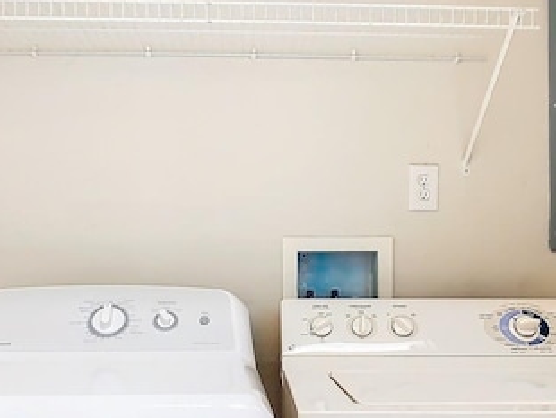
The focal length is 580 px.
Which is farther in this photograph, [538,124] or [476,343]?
[538,124]

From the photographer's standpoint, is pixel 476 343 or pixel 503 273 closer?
pixel 476 343

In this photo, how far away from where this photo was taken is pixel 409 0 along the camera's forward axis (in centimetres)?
163

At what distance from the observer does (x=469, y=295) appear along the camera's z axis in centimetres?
155

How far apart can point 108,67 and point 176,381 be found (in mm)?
939

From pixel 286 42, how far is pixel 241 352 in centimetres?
82

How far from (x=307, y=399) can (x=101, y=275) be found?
82 centimetres

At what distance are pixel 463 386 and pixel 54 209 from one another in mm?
1086

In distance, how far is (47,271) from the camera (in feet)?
4.86

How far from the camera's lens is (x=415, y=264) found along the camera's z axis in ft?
5.08

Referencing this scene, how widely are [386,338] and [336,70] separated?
72 centimetres

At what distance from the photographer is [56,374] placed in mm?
1014

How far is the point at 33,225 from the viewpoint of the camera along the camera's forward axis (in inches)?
58.9

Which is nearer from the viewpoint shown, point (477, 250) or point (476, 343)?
point (476, 343)

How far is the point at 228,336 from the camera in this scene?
1.23 metres

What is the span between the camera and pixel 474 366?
48.5 inches

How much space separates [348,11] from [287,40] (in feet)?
0.57

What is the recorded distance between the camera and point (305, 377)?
1070mm

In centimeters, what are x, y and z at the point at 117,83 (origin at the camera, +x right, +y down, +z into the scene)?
(-42, -32, 155)

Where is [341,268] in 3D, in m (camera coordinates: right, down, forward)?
(0.17, 0.16, 1.52)

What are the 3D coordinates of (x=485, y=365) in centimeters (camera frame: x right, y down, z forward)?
(45, 34, 124)
